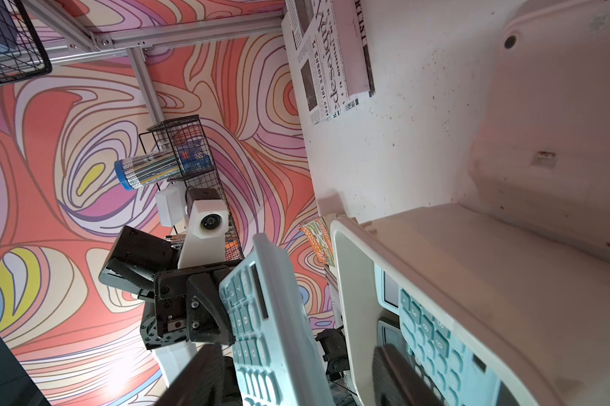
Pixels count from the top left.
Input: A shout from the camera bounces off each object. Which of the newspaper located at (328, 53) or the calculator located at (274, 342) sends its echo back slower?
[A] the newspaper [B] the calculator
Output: [A]
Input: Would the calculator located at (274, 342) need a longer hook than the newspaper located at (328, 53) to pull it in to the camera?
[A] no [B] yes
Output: [A]
